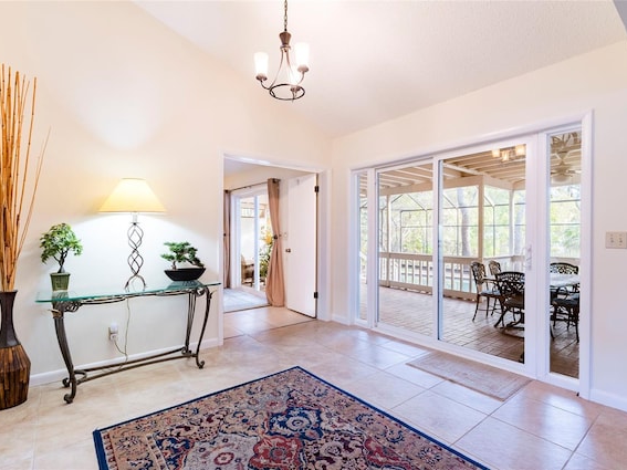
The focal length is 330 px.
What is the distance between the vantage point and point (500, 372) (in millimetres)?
2848

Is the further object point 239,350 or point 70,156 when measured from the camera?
point 239,350

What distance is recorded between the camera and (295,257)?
17.0ft

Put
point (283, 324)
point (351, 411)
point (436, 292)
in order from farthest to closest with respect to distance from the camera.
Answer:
point (283, 324) > point (436, 292) > point (351, 411)

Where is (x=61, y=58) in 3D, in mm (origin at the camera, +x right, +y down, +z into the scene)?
(-2099, -1475, 2779)

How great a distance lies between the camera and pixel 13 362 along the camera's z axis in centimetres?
237

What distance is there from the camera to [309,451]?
186cm

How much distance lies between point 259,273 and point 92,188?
156 inches

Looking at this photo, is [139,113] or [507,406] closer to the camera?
[507,406]

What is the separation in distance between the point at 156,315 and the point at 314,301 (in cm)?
217

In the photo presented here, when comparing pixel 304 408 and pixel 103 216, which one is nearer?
pixel 304 408

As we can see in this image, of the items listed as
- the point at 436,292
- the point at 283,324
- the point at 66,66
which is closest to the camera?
the point at 66,66

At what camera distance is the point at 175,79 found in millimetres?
3336

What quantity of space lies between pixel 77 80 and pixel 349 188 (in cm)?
300

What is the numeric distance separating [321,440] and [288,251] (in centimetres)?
359

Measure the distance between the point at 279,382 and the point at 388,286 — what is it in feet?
14.6

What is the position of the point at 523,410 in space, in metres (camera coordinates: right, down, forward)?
(1.47, 1.23, 2.23)

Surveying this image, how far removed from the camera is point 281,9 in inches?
109

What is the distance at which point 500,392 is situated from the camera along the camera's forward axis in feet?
8.18

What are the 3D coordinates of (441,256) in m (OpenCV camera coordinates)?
(1.38, 0.23, 3.45)

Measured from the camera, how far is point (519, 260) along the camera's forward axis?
3.03 meters

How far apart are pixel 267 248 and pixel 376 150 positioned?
11.3ft

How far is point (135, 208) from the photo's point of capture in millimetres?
2754
